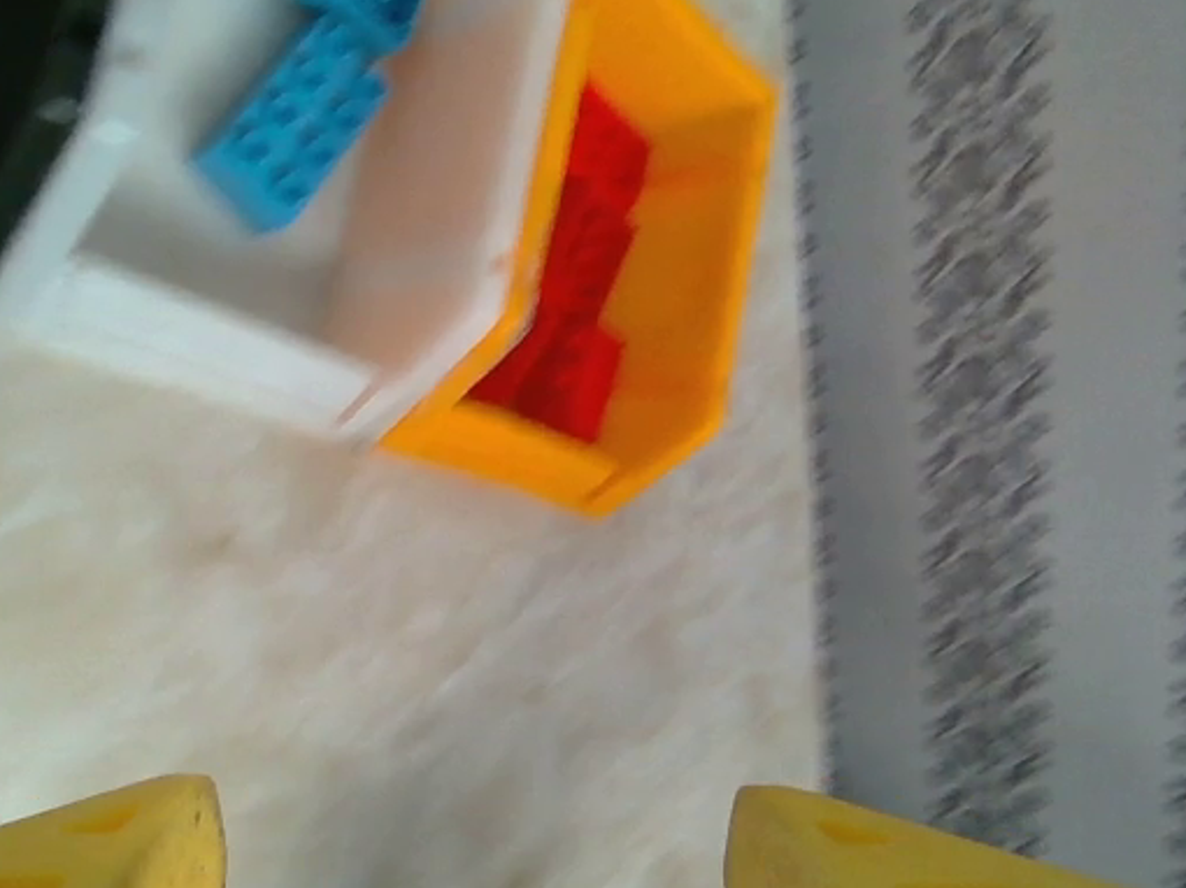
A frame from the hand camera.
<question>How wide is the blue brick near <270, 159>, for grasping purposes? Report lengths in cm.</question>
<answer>Just about 3.0 centimeters.</answer>
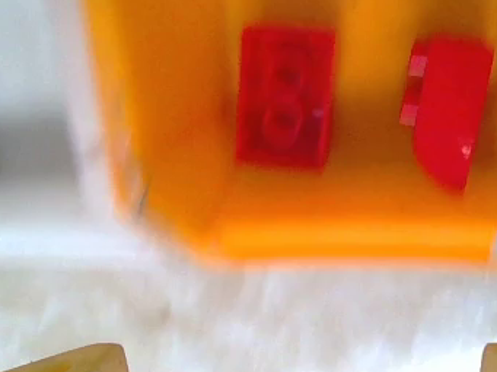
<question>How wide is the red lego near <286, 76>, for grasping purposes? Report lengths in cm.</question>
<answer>Just about 3.2 centimeters.</answer>
